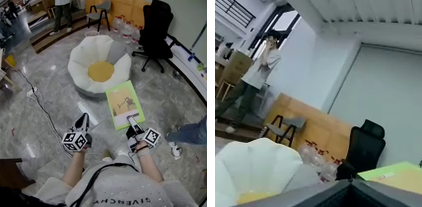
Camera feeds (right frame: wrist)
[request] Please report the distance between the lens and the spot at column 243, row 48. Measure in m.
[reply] Around 5.765 m.
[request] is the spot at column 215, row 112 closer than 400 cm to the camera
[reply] Yes.
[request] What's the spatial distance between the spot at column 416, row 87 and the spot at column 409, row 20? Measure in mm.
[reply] Around 1008 mm.
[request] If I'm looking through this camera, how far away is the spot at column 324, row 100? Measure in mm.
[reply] Around 2309 mm.
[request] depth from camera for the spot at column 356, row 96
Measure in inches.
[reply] Around 87.4 in.
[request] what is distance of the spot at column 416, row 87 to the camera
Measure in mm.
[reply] Around 1730 mm.
